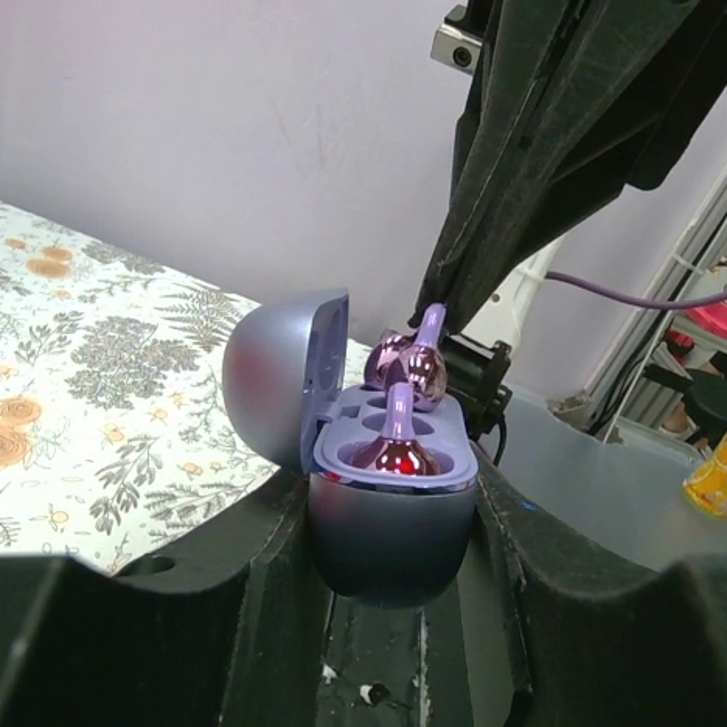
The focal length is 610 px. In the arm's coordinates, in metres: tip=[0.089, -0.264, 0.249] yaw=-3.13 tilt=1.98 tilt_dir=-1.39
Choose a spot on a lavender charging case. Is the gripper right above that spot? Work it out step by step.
Lavender charging case: at (389, 535)
Where the gripper would land: (393, 452)
Error right in the image ≈ -0.006 m
Error up in the image ≈ -0.048 m
Image right, in the arm's axes = (cos(yaw), sin(yaw)) = (cos(-3.13), sin(-3.13)) = (-1.000, -0.012)
Image up, in the arm's axes = (-sin(yaw), cos(yaw)) = (0.012, -1.000)
Move = error right · image right + error up · image up = -0.006 · (-1.000, -0.012) + (-0.048) · (0.012, -1.000) = (0.005, 0.048) m
New position = tip + move = (0.089, -0.264) + (0.005, 0.048) = (0.094, -0.216) m
Length of the move = √(0.005² + 0.048²) = 0.048 m
Lined up (within 0.02 m)? 0.048 ≥ 0.02, so no
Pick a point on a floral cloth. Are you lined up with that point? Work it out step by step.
Floral cloth: at (75, 434)
Where the gripper would land: (393, 452)
Error right in the image ≈ -0.164 m
Error up in the image ≈ 0.251 m
Image right, in the arm's axes = (cos(yaw), sin(yaw)) = (cos(-3.13), sin(-3.13)) = (-1.000, -0.012)
Image up, in the arm's axes = (-sin(yaw), cos(yaw)) = (0.012, -1.000)
Move = error right · image right + error up · image up = -0.164 · (-1.000, -0.012) + 0.251 · (0.012, -1.000) = (0.167, -0.249) m
New position = tip + move = (0.089, -0.264) + (0.167, -0.249) = (0.256, -0.513) m
Length of the move = √(0.167² + (-0.249)²) = 0.300 m
Lined up (within 0.02 m)? 0.300 ≥ 0.02, so no
